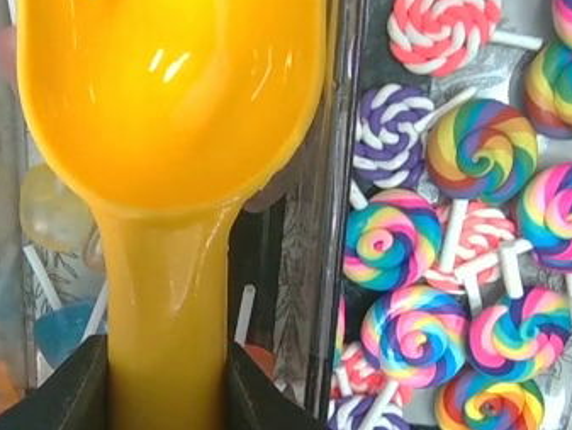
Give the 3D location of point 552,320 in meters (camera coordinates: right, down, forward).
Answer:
(0.067, 0.027, 0.181)

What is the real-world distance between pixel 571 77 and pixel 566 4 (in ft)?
0.055

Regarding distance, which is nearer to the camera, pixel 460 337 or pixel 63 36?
pixel 63 36

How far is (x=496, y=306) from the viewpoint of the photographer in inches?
6.96

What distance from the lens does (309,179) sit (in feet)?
0.565

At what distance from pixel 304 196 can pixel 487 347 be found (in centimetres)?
6.0

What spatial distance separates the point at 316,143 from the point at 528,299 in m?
0.066

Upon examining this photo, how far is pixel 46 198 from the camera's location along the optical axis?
16.7cm

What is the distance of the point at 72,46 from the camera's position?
0.125 metres

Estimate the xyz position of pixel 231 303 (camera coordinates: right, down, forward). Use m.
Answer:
(-0.015, 0.024, 0.178)

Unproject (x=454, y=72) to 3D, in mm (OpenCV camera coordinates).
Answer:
(39, -33, 170)

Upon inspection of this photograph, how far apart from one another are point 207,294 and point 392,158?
7.2 centimetres

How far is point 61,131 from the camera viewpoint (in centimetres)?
12.1

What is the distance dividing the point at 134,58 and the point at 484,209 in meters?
0.096

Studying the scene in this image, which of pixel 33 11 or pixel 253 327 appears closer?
pixel 33 11

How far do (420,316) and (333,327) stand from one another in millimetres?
22

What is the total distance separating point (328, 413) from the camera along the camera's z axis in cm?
17.9

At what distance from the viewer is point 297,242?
175 mm

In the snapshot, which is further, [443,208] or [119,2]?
[443,208]

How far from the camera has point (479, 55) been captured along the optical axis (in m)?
0.169

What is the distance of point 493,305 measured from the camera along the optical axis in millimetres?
180
